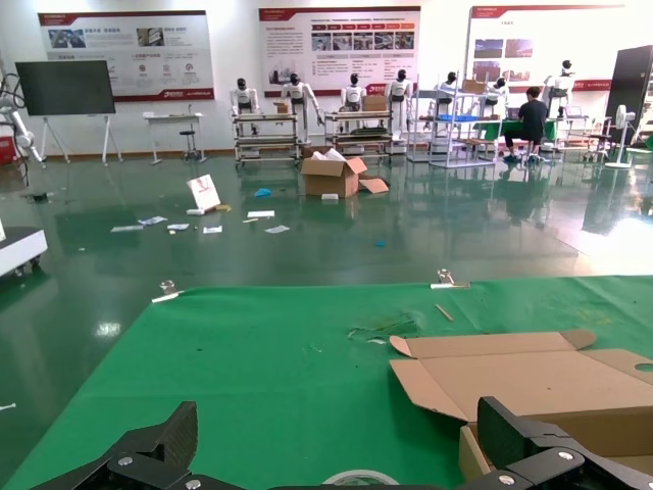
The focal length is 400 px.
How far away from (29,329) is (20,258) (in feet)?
2.314

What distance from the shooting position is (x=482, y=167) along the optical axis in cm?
525.9

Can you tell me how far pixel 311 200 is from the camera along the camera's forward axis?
4.077 metres

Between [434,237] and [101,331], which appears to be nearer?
[101,331]

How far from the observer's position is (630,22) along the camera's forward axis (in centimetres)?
533.2

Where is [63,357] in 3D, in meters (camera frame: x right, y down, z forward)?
(-1.085, 0.479, 1.653)

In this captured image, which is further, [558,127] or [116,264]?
[558,127]

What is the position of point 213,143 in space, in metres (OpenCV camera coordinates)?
(-1.632, -1.477, 5.933)

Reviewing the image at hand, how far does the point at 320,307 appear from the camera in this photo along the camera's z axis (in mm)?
724

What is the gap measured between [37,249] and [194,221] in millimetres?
1291

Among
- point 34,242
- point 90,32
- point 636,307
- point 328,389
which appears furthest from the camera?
point 90,32

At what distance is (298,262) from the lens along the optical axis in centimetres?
270.1

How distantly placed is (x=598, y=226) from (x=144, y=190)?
4.428m

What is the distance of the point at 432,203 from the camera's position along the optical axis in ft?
12.845

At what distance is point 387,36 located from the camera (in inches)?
217.86

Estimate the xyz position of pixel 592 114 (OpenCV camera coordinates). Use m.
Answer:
(3.851, -1.837, 5.676)

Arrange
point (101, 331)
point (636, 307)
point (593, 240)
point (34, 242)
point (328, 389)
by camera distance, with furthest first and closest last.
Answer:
point (593, 240), point (34, 242), point (101, 331), point (636, 307), point (328, 389)

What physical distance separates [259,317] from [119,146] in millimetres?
6040

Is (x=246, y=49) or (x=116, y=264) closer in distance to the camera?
(x=116, y=264)

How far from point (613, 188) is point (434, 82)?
271.6cm

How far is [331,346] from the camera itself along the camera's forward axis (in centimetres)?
61.3

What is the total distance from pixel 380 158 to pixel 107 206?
353.3 centimetres

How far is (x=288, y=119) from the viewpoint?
17.590ft
